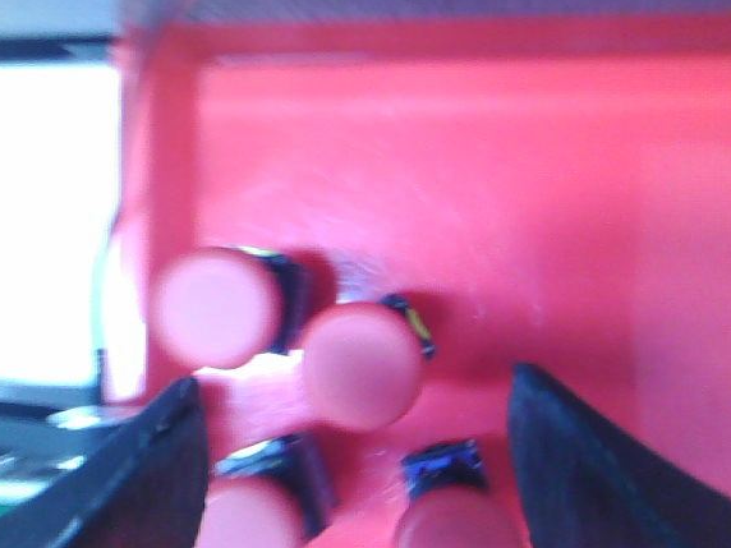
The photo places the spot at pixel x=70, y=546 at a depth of 67 mm.
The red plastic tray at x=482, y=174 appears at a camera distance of 255 mm.
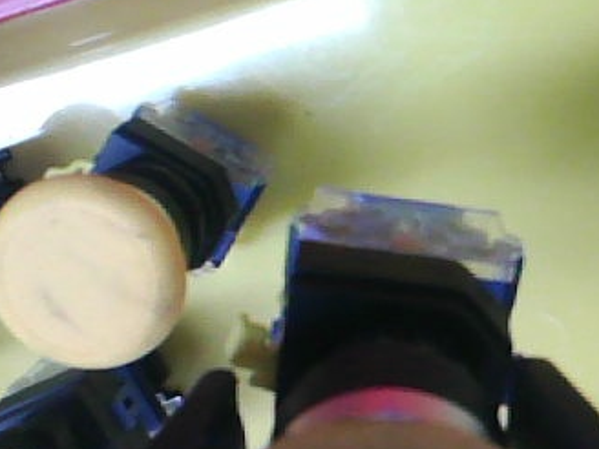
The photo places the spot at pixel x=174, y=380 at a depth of 260 mm.
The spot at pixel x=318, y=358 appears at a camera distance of 119 mm.
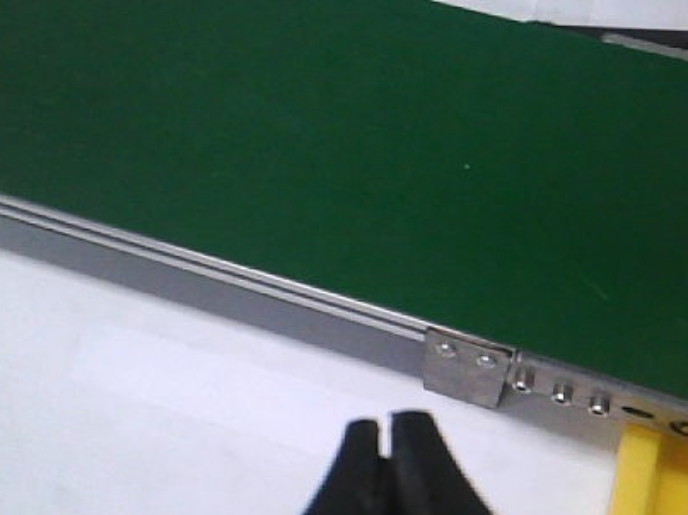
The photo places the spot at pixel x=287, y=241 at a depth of 329 mm.
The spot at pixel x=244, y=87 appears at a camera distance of 362 mm.
